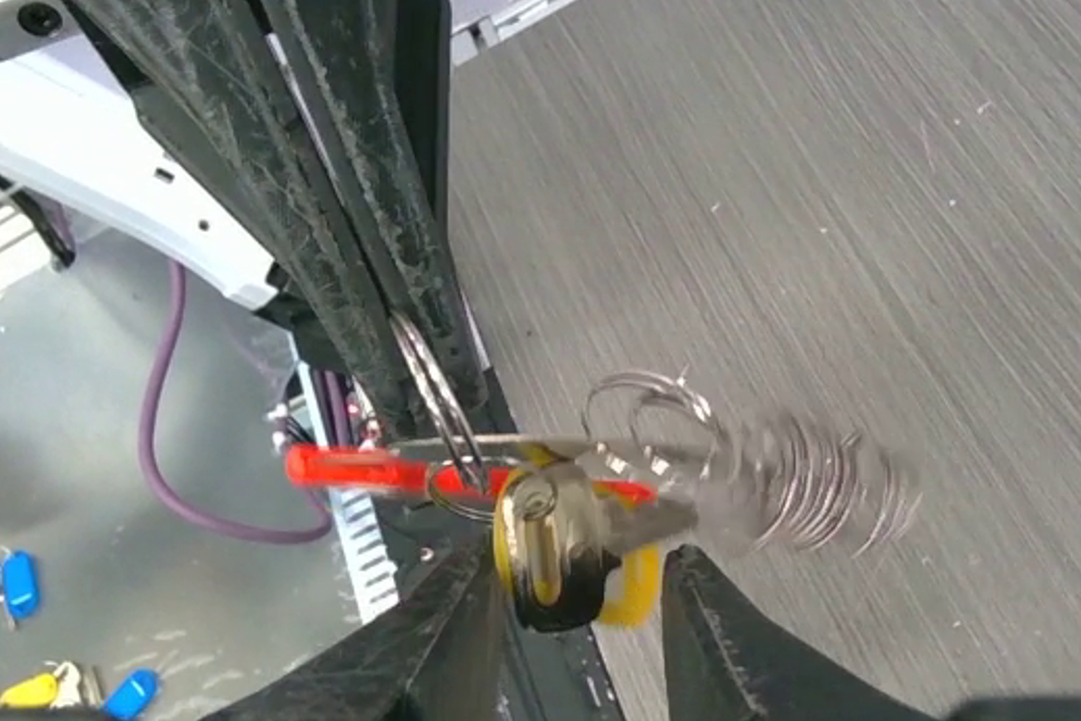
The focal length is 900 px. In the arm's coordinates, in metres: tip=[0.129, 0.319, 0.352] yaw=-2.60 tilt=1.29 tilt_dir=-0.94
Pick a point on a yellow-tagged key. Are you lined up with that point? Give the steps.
Yellow-tagged key: at (565, 547)
Going straight down, the gripper lands at: (579, 562)
Error right in the picture ≈ 0.003 m
Error up in the picture ≈ -0.002 m
Picture right, in the arm's axes = (cos(yaw), sin(yaw)) = (cos(-2.60), sin(-2.60)) = (-0.857, -0.516)
Picture up, in the arm's axes = (-sin(yaw), cos(yaw)) = (0.516, -0.857)
Move = error right × picture right + error up × picture up = 0.003 × (-0.857, -0.516) + (-0.002) × (0.516, -0.857) = (-0.004, 0.000) m
New position = tip + move = (0.129, 0.319) + (-0.004, 0.000) = (0.125, 0.319) m
Length of the move = √((-0.004)² + 0.000²) = 0.004 m
Lined up (within 0.02 m)? 0.004 < 0.02, so yes
